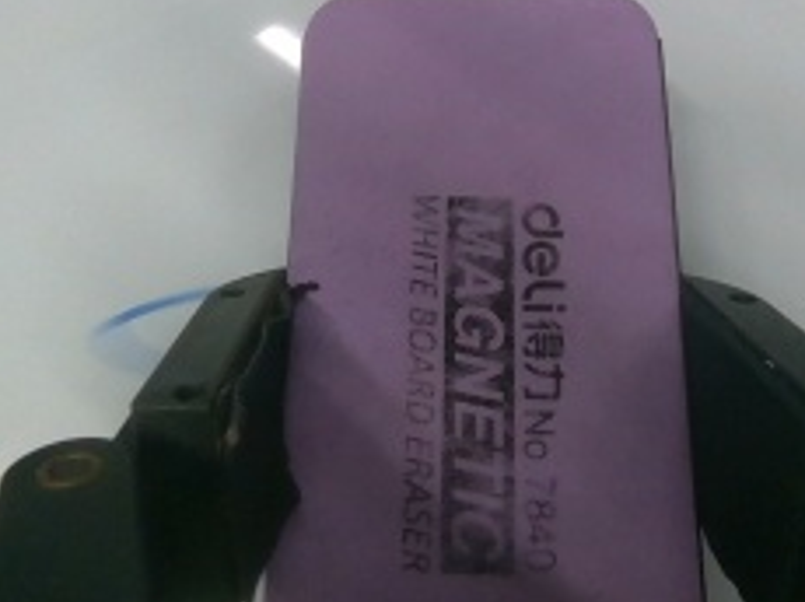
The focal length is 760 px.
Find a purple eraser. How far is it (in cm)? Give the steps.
Location: (488, 565)
Opposite edges: (292, 351), (680, 351)
Size in the image = 680 - 292 = 388 px
True size ≈ 4.2 cm
Depth = focal length · true size / size in the image = 760 · 4.2 / 388 = 8.2 cm
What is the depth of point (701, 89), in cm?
13.1
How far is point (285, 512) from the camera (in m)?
0.081
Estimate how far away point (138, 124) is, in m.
0.135
